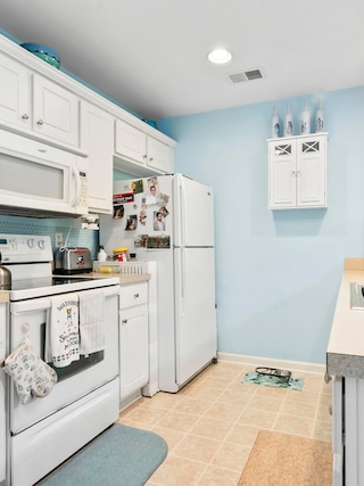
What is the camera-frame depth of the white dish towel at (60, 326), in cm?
169.4
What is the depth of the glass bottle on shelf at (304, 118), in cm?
298.2
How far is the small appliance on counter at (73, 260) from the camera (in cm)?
244.7
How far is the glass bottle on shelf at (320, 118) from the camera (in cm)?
295.5
